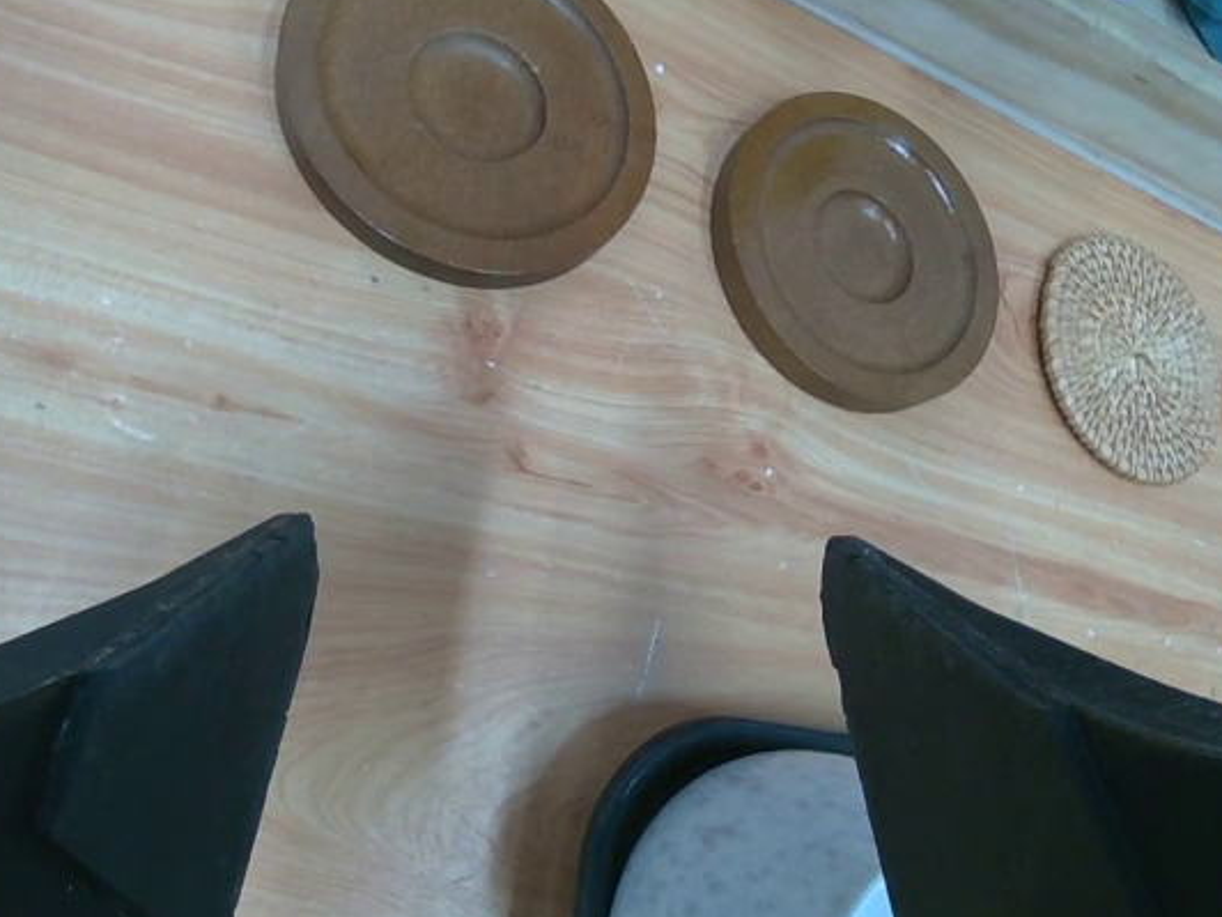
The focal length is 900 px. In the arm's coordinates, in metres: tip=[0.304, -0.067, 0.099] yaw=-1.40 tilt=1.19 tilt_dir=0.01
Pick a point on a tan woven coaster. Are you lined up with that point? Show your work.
Tan woven coaster: at (1124, 332)
Where the gripper would land, going straight down: (437, 598)
Offset right in the picture ≈ 0.259 m
Offset up in the picture ≈ 0.117 m
Picture right, in the arm's axes = (cos(yaw), sin(yaw)) = (cos(-1.40), sin(-1.40)) = (0.170, -0.985)
Picture up, in the arm's axes = (-sin(yaw), cos(yaw)) = (0.985, 0.170)
Move = offset right * picture right + offset up * picture up = 0.259 * (0.170, -0.985) + 0.117 * (0.985, 0.170) = (0.159, -0.235) m
Goal = tip + move = (0.304, -0.067) + (0.159, -0.235) = (0.463, -0.302) m
Length of the move = sqrt(0.159^2 + (-0.235)^2) = 0.284 m
Lined up (within 0.02 m)? 0.284 >= 0.02, so no
